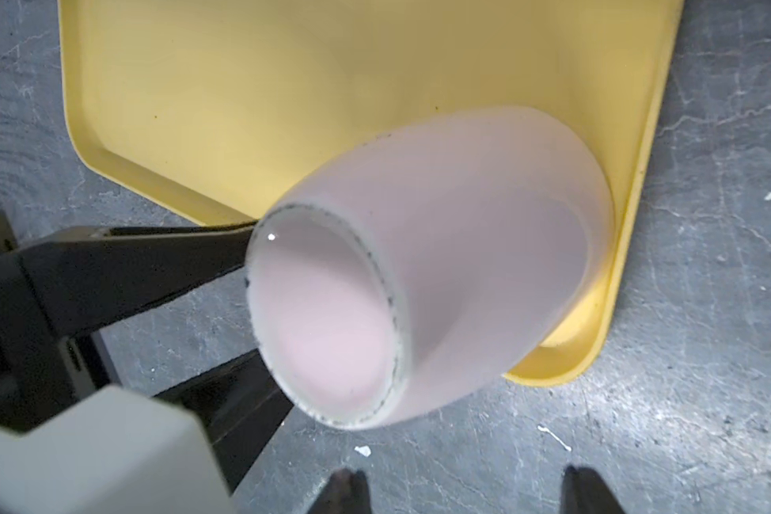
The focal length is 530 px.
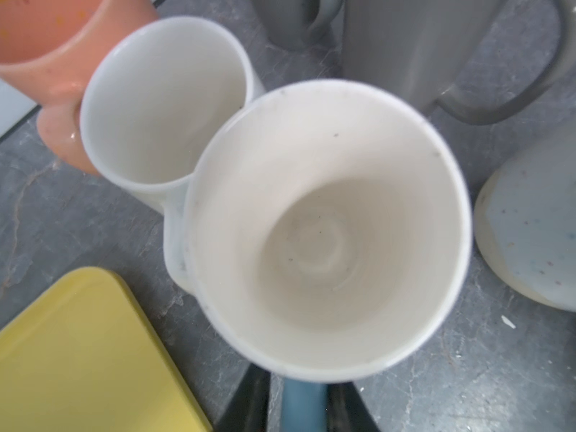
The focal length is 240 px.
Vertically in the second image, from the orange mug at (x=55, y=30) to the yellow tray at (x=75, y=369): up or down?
down
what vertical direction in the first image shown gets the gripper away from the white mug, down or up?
down
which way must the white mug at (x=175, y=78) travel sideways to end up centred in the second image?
right
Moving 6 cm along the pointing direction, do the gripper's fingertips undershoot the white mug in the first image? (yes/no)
no
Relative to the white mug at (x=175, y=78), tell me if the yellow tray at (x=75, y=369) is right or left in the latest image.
left
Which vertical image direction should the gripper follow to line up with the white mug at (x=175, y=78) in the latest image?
up
